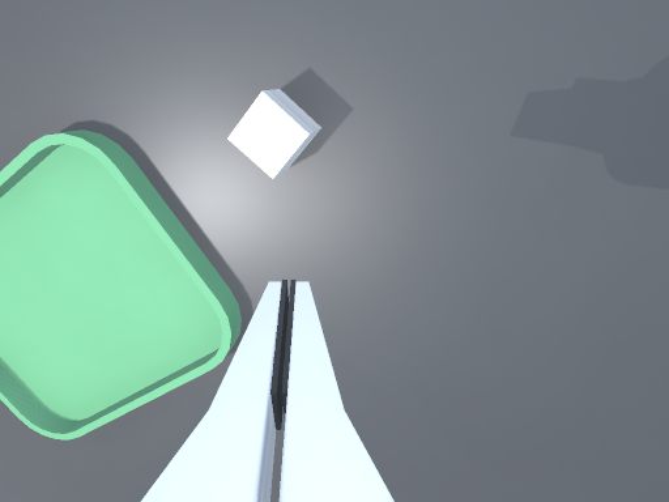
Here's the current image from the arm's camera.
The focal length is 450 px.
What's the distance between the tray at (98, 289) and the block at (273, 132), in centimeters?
approximately 17.9 cm
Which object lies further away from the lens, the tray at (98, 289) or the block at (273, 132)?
the tray
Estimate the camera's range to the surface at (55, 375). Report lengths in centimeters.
approximately 34.3 cm
